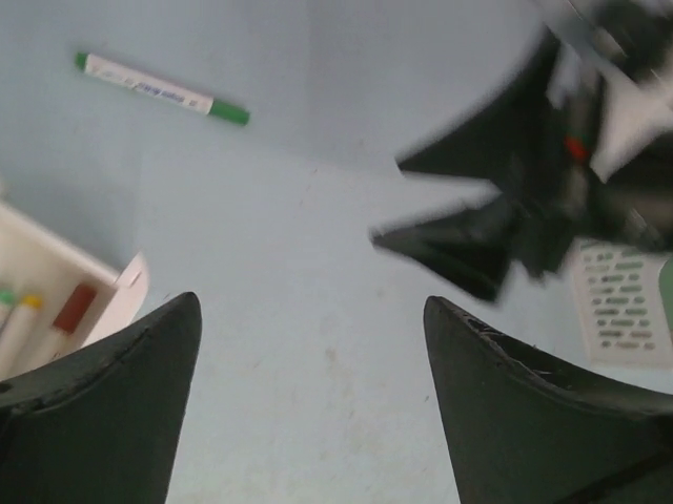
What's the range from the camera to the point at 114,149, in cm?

30.1 cm

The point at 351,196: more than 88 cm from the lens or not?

no

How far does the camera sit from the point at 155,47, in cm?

32.5 cm

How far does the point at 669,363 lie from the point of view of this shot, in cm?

46.3 cm

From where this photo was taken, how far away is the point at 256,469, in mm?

324 mm

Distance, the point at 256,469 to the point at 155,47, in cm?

31.8 cm

